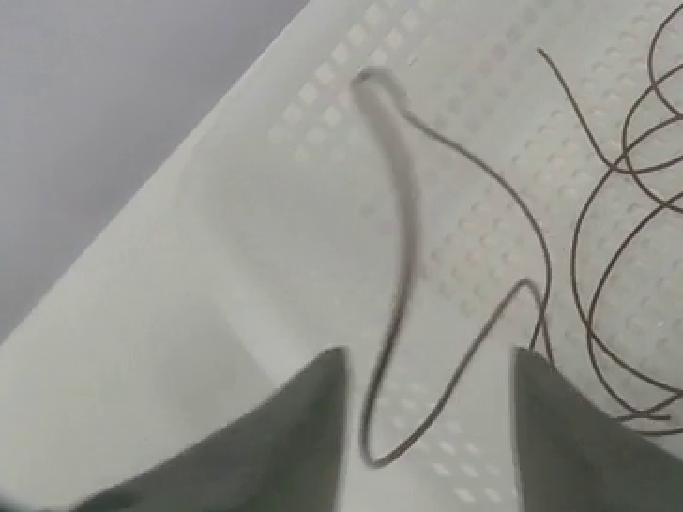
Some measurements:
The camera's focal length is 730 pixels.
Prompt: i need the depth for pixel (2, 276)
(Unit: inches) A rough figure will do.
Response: 22

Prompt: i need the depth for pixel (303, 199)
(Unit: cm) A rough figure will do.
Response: 32

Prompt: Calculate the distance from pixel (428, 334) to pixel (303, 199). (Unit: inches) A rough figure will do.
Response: 3

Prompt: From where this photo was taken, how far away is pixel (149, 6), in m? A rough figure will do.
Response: 0.50

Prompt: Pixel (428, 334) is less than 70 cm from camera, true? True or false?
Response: true

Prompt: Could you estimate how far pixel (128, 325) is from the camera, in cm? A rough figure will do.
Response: 46

